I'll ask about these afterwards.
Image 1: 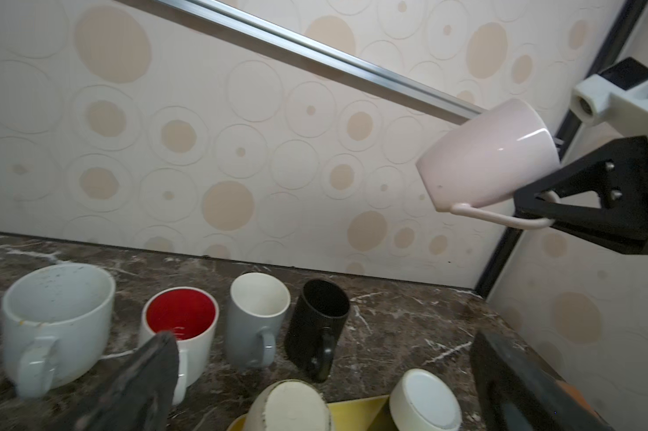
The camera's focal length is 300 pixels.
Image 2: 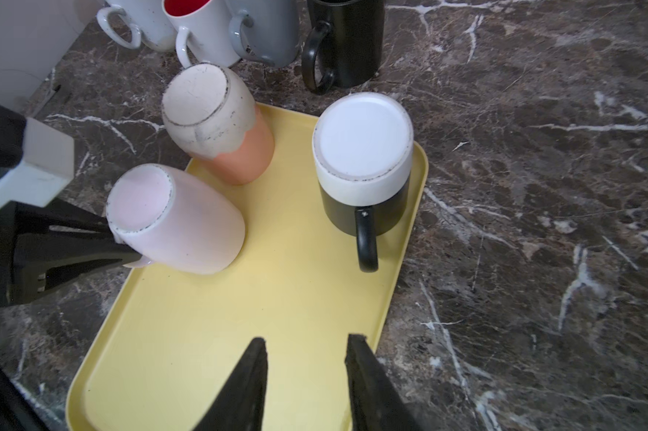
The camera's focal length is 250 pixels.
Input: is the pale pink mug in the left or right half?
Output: Left.
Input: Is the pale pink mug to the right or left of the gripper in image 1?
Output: Right.
